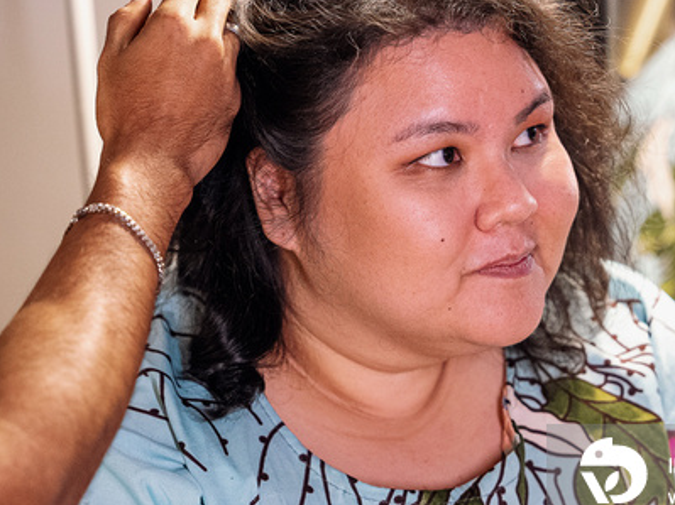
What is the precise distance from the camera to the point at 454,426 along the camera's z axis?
57.3 inches

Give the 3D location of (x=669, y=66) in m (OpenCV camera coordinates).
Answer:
(0.62, -0.35, 2.13)

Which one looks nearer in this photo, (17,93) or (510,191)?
(510,191)

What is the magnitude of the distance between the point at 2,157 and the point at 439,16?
1031 millimetres

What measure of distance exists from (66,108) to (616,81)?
3.17 ft

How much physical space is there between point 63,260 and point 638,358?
91cm

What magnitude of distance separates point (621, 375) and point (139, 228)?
2.64 ft

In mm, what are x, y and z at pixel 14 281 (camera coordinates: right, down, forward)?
(-628, 56, 2140)

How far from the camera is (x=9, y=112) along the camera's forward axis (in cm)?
202

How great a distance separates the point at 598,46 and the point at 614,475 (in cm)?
68

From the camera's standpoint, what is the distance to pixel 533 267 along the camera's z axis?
4.42 feet

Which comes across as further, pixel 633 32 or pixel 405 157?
pixel 633 32

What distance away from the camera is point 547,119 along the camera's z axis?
1.39m

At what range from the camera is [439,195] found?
1314mm

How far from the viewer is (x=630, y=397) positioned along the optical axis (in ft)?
5.00

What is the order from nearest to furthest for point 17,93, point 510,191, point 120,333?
point 120,333 → point 510,191 → point 17,93

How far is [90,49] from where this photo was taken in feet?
6.27

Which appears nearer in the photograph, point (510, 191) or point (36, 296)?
point (36, 296)

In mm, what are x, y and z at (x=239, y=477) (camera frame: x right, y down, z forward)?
(-114, 261, 1295)

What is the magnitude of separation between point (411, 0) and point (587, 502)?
657mm

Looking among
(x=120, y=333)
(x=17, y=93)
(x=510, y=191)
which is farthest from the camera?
(x=17, y=93)

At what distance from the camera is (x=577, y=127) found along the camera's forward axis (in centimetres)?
163

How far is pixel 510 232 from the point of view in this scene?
1.32 m
